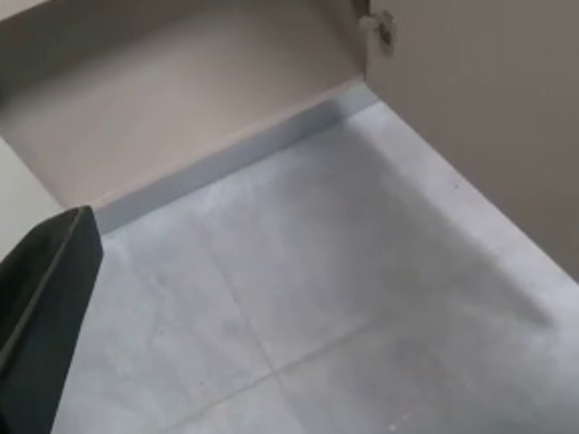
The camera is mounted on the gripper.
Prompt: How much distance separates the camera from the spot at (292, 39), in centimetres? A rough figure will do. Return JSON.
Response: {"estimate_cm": 81}

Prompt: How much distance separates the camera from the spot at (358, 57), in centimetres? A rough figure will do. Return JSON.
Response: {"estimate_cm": 80}

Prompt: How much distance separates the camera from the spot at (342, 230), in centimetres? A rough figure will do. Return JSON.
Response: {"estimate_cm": 83}

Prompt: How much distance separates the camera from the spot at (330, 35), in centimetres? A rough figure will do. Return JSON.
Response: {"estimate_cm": 82}

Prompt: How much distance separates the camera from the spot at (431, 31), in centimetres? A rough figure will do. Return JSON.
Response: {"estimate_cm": 66}

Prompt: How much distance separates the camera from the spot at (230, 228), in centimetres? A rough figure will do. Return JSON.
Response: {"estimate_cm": 84}

